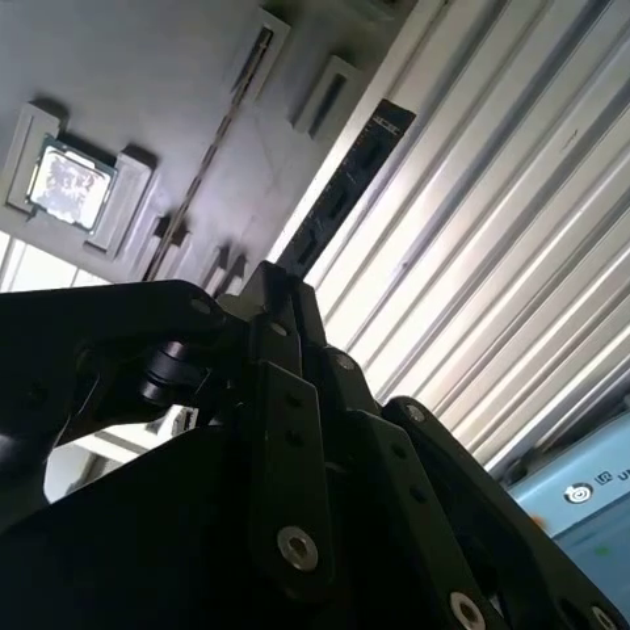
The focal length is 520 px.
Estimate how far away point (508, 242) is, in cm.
28.4
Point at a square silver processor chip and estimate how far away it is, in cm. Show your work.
Pixel: (71, 184)
Opposite edges: (35, 170), (105, 201)
Apparent size = sqrt((105 - 35)**2 + (201 - 170)**2) = 77 px
Real size ~ 3.6 cm
Depth = focal length * real size / apparent size = 520 * 3.6 / 77 = 24.3 cm
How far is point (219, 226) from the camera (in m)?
0.27
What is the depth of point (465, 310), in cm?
30.4
